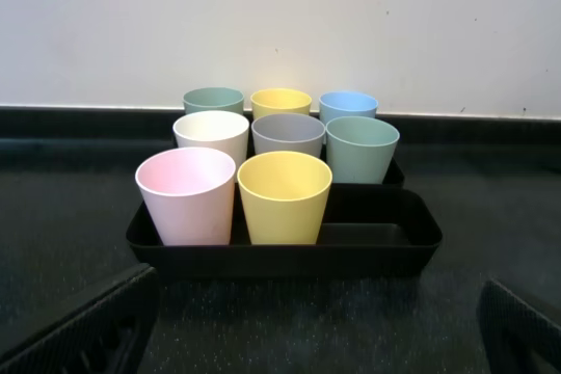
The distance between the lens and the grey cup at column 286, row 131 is 36.4 cm.
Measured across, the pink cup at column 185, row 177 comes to 6.5 cm.
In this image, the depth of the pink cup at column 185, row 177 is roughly 29.6 cm.
